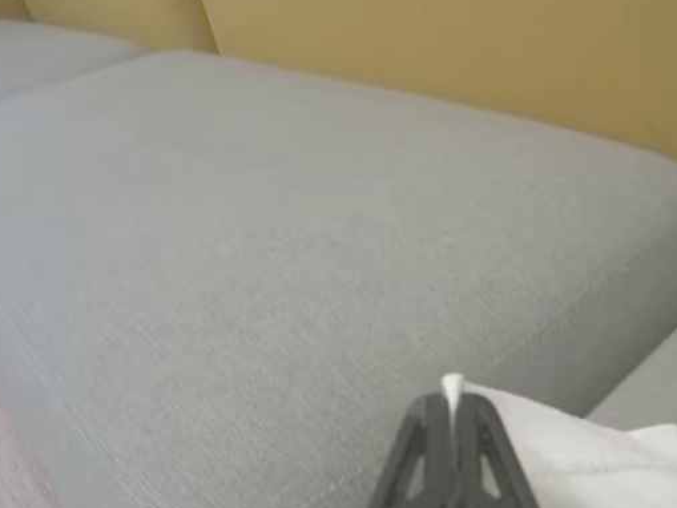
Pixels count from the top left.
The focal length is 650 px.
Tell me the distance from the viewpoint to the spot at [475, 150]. About 61.8 centimeters
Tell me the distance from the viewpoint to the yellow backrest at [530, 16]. About 70.5 centimeters
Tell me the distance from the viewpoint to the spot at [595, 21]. About 64.0 centimeters
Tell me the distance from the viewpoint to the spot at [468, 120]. About 70.4 centimeters
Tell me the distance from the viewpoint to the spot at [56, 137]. About 89.4 centimeters
